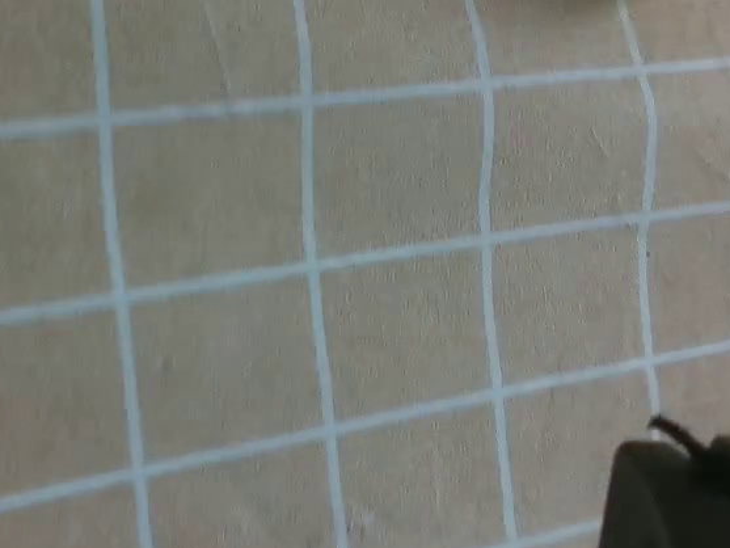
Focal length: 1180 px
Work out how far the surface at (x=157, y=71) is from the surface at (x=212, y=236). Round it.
The surface at (x=157, y=71) and the surface at (x=212, y=236) sit about 4 cm from each other.

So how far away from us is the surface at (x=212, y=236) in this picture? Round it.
The camera is separated from the surface at (x=212, y=236) by 27 cm.

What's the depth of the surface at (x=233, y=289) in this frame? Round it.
The camera sees the surface at (x=233, y=289) at a depth of 27 cm.

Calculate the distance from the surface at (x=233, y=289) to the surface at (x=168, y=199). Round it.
The vector from the surface at (x=233, y=289) to the surface at (x=168, y=199) has a length of 3 cm.

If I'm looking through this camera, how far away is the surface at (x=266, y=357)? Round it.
The surface at (x=266, y=357) has a depth from the camera of 28 cm.

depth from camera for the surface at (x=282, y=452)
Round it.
The camera is separated from the surface at (x=282, y=452) by 28 cm.

